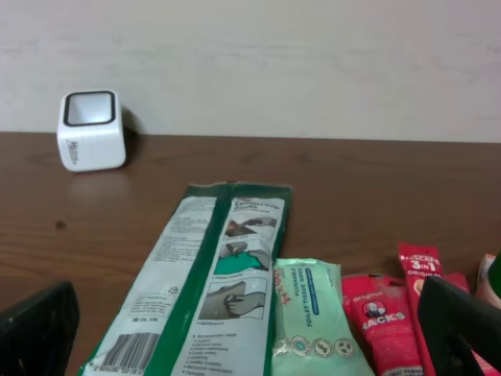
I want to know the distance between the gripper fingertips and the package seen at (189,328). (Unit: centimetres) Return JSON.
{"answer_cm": 17.6}

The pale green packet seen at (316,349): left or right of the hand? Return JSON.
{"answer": "right"}

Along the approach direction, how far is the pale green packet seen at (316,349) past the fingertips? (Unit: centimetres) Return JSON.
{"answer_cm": 9.2}

